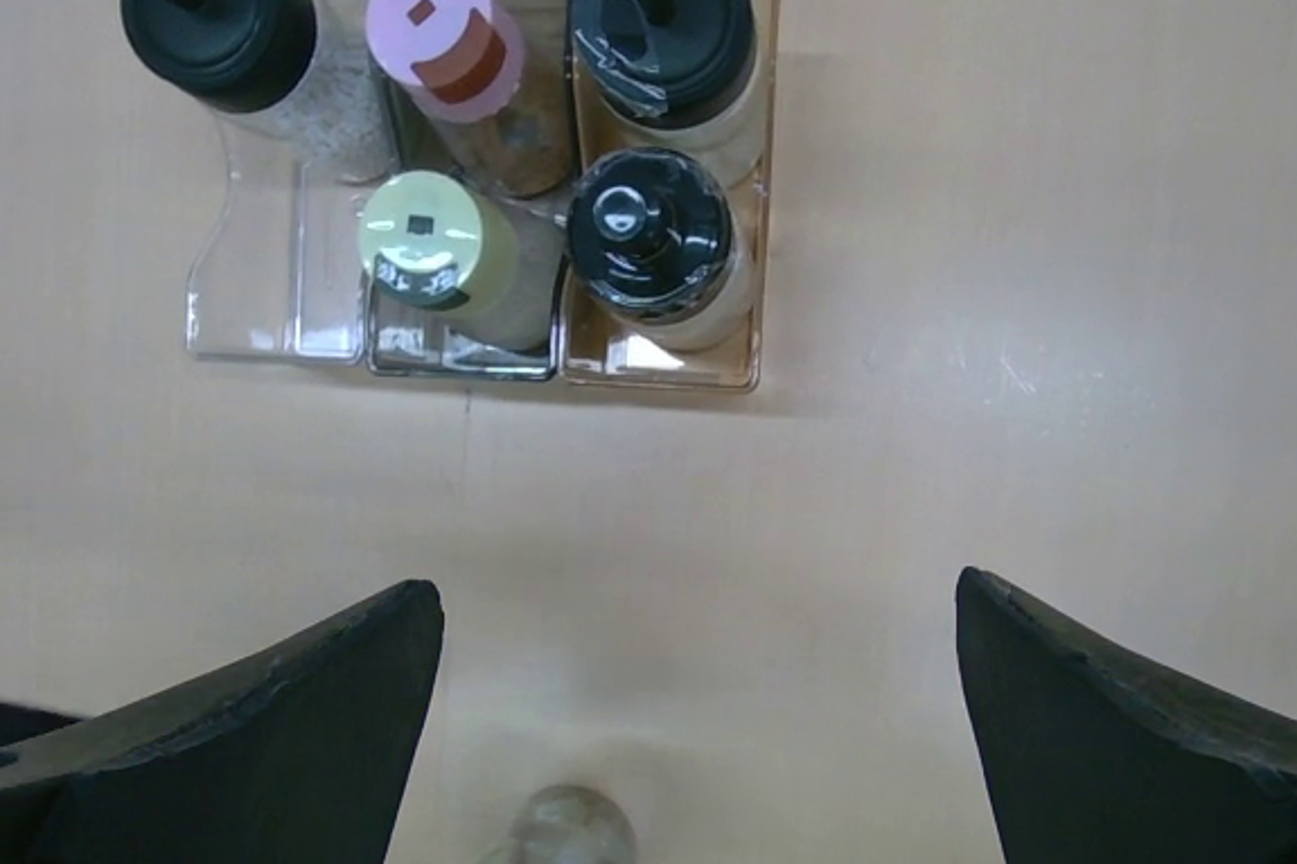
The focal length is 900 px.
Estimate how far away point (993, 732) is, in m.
0.13
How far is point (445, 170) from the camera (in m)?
0.38
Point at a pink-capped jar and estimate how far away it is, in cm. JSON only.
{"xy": [443, 37], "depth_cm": 30.5}
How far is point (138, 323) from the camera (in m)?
0.44
